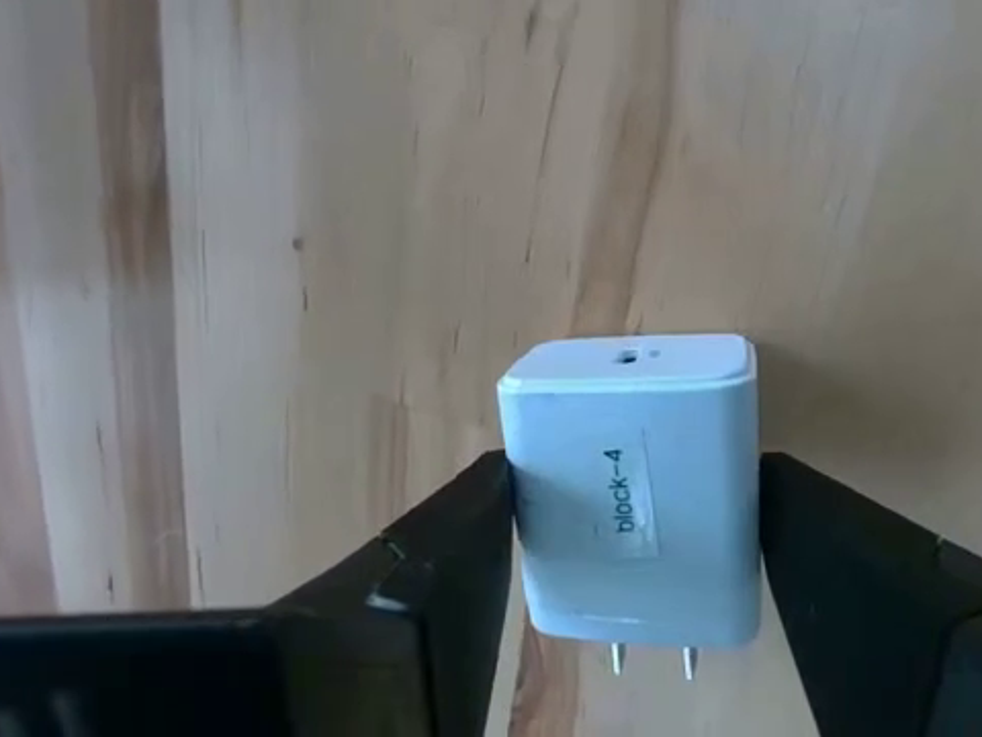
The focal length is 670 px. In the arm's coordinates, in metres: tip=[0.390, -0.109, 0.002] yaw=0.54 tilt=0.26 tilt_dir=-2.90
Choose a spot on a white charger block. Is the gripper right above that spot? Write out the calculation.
White charger block: pixel (635, 492)
Spot straight below the gripper: (653, 489)
Error right in the picture ≈ 0.000 m
Error up in the picture ≈ 0.007 m
Picture right, in the arm's axes = (cos(yaw), sin(yaw)) = (cos(0.54), sin(0.54)) = (0.858, 0.514)
Picture up, in the arm's axes = (-sin(yaw), cos(yaw)) = (-0.514, 0.858)
Move = error right × picture right + error up × picture up = 0.000 × (0.858, 0.514) + 0.007 × (-0.514, 0.858) = (-0.004, 0.006) m
Target = tip + move = (0.390, -0.109) + (-0.004, 0.006) = (0.386, -0.103) m
Length of the move = √((-0.004)² + 0.006²) = 0.007 m
Lined up (within 0.02 m)? 0.007 < 0.02, so yes
